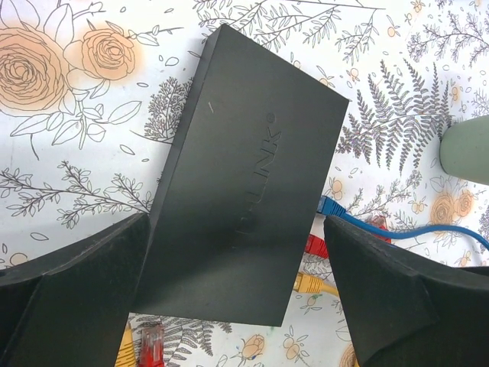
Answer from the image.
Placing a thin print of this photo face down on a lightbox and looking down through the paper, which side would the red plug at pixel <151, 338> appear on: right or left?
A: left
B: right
B

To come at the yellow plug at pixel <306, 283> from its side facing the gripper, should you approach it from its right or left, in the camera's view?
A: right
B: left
B

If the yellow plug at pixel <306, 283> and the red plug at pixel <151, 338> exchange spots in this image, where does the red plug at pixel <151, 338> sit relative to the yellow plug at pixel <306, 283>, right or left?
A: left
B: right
B

